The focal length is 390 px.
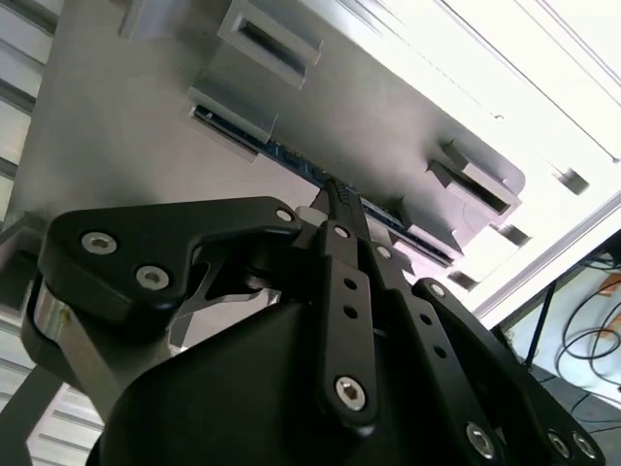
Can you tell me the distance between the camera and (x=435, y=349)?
88mm

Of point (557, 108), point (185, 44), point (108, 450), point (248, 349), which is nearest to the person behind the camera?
point (108, 450)

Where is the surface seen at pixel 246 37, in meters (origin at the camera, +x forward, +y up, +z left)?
(0.135, 0.068, 0.022)

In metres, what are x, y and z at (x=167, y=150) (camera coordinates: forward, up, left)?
(0.182, 0.038, 0.067)

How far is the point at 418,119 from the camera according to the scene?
0.573 feet

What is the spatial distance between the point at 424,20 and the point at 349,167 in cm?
6.9

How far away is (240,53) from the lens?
0.521 feet

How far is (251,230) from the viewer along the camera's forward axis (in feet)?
0.343

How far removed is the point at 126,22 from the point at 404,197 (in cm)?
13.8

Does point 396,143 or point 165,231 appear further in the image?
point 396,143

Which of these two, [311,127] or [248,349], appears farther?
[311,127]

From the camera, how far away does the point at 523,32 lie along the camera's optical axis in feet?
0.528

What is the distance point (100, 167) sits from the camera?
187mm

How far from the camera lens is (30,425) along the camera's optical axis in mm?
102

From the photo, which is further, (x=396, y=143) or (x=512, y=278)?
(x=512, y=278)

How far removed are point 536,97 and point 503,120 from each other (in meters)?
0.017

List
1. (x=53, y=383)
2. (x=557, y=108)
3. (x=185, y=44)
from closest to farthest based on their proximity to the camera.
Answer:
(x=53, y=383) → (x=185, y=44) → (x=557, y=108)

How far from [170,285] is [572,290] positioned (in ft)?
4.383

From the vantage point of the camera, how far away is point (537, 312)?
117.8cm

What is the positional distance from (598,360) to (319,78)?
63.10 inches

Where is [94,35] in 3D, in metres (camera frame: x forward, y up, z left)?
(0.157, 0.080, 0.088)

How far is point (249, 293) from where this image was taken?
111 mm

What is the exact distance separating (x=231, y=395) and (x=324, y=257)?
1.88 inches
